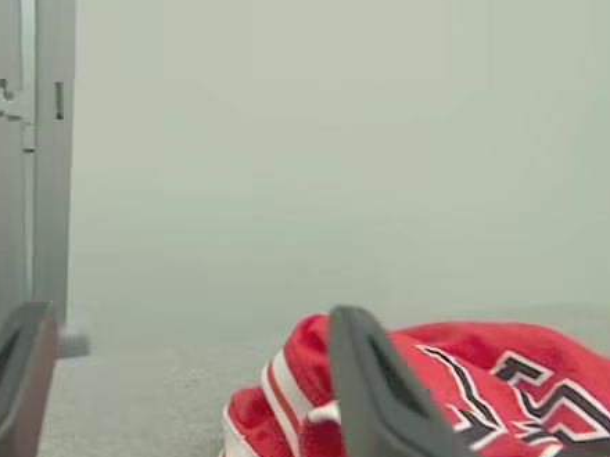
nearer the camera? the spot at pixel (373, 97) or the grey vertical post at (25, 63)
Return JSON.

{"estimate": "grey vertical post at (25, 63)"}

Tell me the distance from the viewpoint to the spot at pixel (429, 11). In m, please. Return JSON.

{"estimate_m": 0.805}

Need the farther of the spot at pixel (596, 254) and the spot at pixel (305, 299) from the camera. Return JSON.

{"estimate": "spot at pixel (596, 254)"}

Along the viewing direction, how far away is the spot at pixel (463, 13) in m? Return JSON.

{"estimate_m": 0.830}

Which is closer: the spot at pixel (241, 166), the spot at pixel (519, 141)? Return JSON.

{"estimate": "spot at pixel (241, 166)"}

